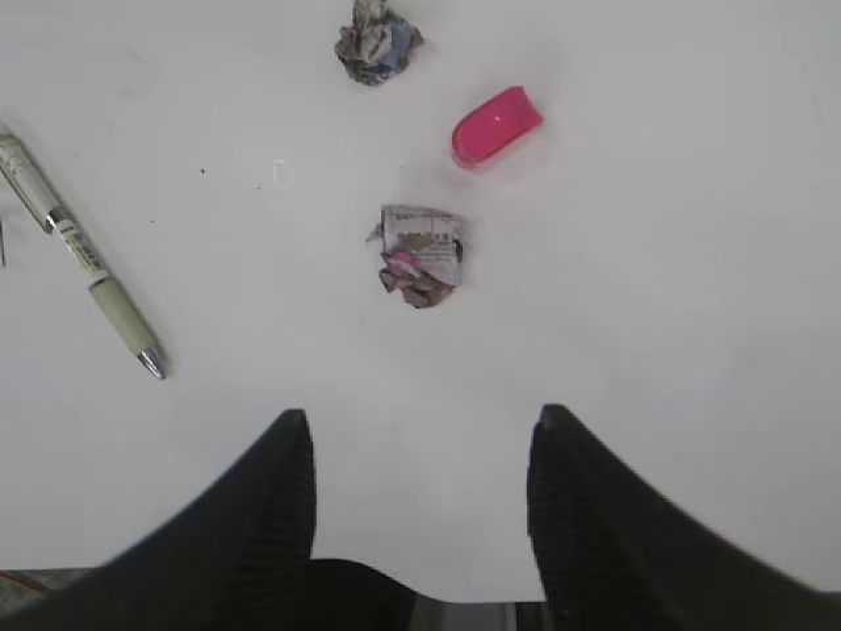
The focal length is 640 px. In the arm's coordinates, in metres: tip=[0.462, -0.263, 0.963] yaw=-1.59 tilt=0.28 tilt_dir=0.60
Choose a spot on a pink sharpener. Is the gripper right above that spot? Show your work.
Pink sharpener: pixel (494, 126)
Where the gripper would land: (474, 271)
Gap right in the picture ≈ 0.008 m
Gap up in the picture ≈ 0.063 m
Picture right, in the arm's axes = (cos(yaw), sin(yaw)) = (cos(-1.59), sin(-1.59)) = (-0.019, -1.000)
Picture up, in the arm's axes = (-sin(yaw), cos(yaw)) = (1.000, -0.019)
Move = gap right · picture right + gap up · picture up = 0.008 · (-0.019, -1.000) + 0.063 · (1.000, -0.019) = (0.063, -0.009) m
New position = tip + move = (0.462, -0.263) + (0.063, -0.009) = (0.525, -0.272) m
Length of the move = √(0.063² + (-0.009)²) = 0.064 m
Lined up (within 0.02 m)? 0.064 ≥ 0.02, so no
